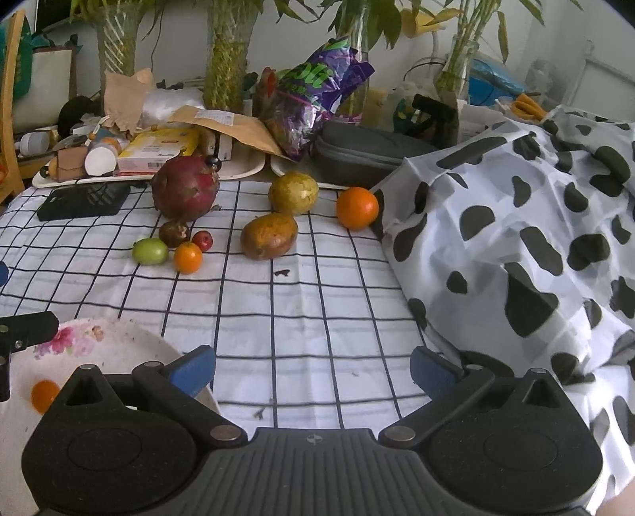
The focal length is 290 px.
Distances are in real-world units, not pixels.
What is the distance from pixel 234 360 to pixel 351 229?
0.710 feet

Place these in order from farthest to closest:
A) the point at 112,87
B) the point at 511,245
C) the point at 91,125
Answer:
the point at 91,125 → the point at 112,87 → the point at 511,245

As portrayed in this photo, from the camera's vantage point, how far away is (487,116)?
392 millimetres

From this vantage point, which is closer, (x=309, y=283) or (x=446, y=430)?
(x=446, y=430)

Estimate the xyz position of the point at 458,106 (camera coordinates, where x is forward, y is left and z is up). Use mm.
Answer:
(395, -241, 284)

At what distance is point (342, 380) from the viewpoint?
22.0 cm

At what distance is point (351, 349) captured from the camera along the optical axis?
0.792 feet

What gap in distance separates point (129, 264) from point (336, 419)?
245 mm

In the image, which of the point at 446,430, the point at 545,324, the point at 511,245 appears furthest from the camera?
the point at 511,245

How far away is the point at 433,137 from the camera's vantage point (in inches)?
19.35

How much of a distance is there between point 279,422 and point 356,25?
0.58 meters

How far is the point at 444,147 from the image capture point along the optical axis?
46.4 cm

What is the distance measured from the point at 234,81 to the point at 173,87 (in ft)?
1.11

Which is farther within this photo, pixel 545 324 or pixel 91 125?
pixel 91 125

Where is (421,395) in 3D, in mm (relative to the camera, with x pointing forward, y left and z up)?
(219, -89, -97)

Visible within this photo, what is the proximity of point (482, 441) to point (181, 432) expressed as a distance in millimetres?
64

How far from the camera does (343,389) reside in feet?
0.70

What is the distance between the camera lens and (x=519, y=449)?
0.04 metres

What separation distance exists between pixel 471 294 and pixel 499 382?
20.3 centimetres

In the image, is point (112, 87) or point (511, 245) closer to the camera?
point (511, 245)

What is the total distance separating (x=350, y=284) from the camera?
0.29m

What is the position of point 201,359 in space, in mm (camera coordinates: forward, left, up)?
(111, 45, -33)

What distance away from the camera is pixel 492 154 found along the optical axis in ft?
1.01
